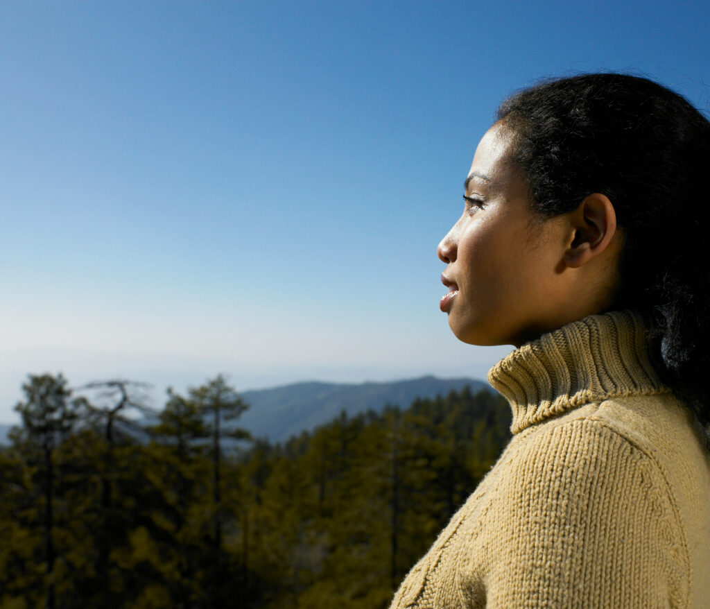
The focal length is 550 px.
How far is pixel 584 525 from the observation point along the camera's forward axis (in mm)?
919

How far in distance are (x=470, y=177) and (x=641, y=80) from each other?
457 millimetres

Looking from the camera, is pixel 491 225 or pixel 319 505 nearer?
pixel 491 225

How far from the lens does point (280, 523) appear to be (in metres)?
27.0

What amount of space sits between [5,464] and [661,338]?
1676 centimetres

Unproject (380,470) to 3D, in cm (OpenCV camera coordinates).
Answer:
(90, 590, 1967)

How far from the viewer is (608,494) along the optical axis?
3.06ft

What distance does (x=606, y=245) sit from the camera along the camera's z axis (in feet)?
4.02

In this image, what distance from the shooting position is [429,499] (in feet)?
66.8

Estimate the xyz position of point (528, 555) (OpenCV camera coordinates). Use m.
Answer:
(0.30, 0.43, 0.95)

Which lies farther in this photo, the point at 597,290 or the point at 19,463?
the point at 19,463

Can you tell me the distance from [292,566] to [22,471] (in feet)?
42.8

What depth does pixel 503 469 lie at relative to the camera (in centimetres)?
111

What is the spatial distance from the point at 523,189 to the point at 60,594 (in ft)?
55.1

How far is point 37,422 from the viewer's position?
46.4ft

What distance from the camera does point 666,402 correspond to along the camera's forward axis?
1.25 metres

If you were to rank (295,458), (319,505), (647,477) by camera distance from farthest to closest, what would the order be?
1. (295,458)
2. (319,505)
3. (647,477)

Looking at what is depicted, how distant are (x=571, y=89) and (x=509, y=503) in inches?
38.8

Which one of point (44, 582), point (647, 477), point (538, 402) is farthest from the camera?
point (44, 582)

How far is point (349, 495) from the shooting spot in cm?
2923

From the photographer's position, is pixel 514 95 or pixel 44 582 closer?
pixel 514 95

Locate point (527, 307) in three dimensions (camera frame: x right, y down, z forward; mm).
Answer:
(400, 7, 1285)

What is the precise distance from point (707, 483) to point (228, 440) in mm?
22480
